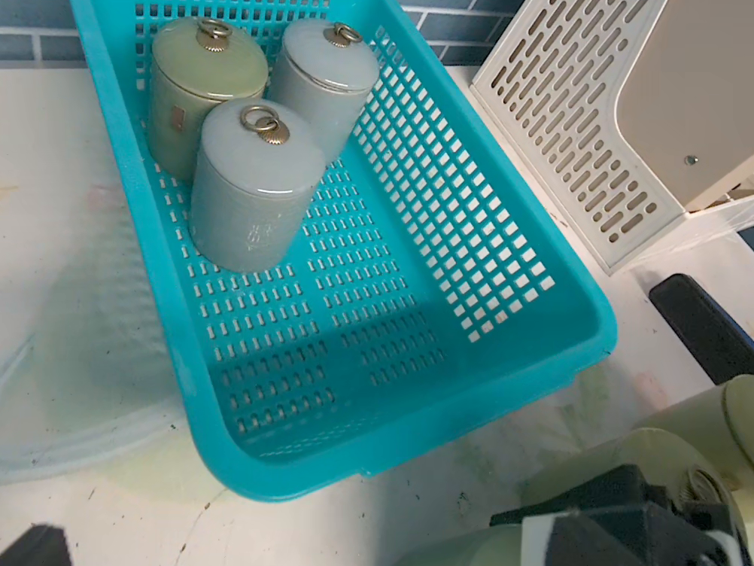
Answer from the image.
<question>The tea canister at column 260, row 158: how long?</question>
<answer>Approx. 112 mm</answer>
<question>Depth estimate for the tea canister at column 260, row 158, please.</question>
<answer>Approx. 306 mm</answer>
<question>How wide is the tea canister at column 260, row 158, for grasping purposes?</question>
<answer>Approx. 75 mm</answer>
